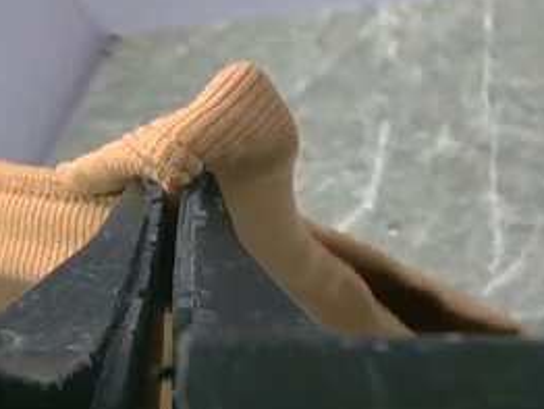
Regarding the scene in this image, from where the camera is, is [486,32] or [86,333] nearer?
[86,333]

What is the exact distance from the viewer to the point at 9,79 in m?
1.049

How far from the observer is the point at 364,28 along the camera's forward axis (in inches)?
35.25

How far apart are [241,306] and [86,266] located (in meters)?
0.022

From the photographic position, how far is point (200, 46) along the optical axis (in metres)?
1.025

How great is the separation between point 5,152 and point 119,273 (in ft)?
3.328

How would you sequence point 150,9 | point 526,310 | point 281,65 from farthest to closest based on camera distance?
point 150,9 → point 281,65 → point 526,310

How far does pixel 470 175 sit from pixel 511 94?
0.091m

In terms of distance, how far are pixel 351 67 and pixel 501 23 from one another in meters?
0.158

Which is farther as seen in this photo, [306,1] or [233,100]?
[306,1]

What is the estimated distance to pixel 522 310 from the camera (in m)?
0.642

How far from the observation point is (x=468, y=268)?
0.680 m

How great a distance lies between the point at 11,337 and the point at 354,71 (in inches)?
31.96

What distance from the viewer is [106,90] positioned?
107.4cm

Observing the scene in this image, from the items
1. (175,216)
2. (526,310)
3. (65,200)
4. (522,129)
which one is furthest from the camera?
(522,129)

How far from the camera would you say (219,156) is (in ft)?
0.443

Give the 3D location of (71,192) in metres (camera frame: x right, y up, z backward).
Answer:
(-0.040, 0.003, -0.161)

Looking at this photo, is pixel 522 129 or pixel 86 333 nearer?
pixel 86 333

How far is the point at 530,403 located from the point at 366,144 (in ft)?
2.546

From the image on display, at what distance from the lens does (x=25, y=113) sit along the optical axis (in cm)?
107.5

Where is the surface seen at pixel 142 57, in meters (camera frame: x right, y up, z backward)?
(-0.175, 0.198, -1.076)

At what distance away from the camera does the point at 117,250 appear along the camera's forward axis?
0.336 ft

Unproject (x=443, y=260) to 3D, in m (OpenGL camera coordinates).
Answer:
(0.139, -0.044, -0.695)
